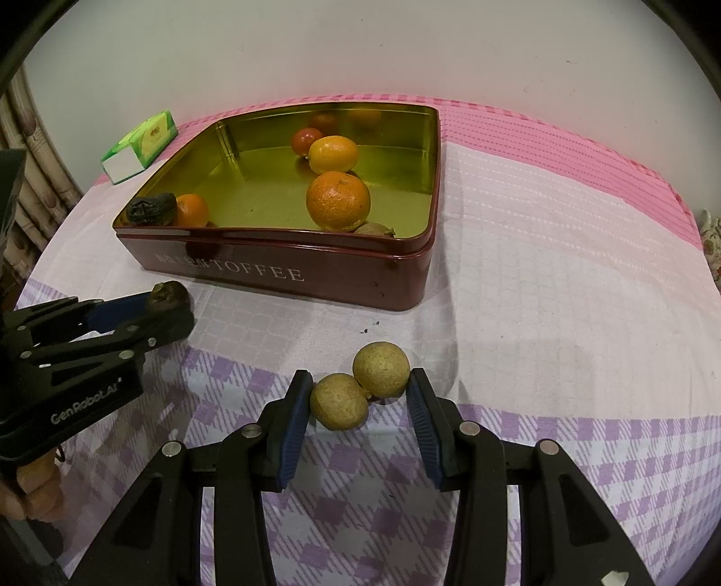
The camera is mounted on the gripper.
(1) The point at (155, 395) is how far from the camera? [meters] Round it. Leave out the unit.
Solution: 0.13
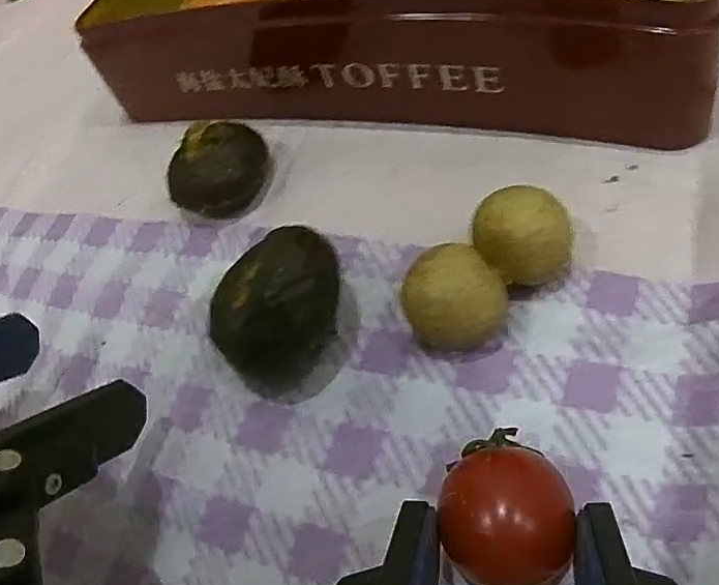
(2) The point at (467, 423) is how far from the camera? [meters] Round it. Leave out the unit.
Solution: 0.14
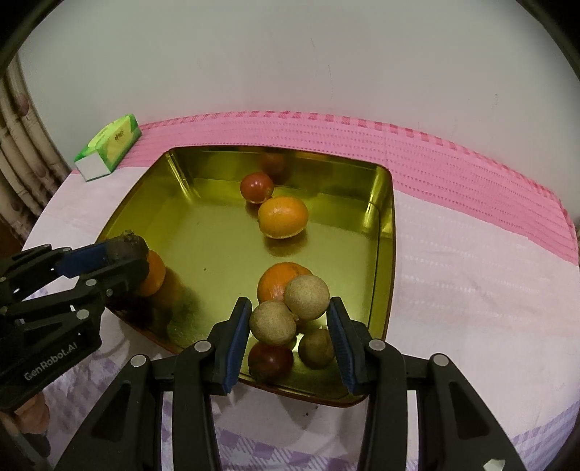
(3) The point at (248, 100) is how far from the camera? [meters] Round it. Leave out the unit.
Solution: 0.32
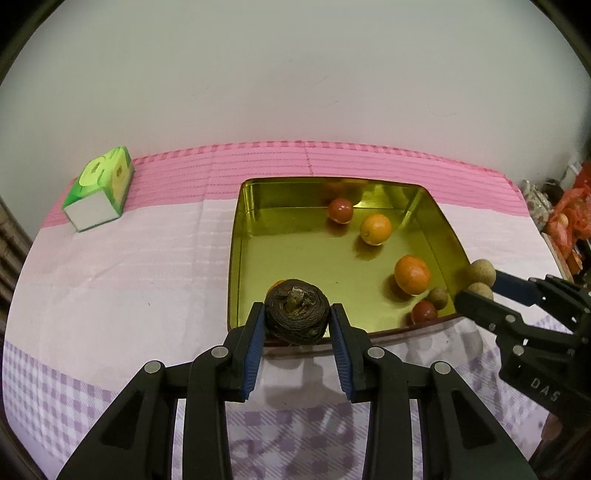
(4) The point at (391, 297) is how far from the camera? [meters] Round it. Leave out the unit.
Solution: 0.22
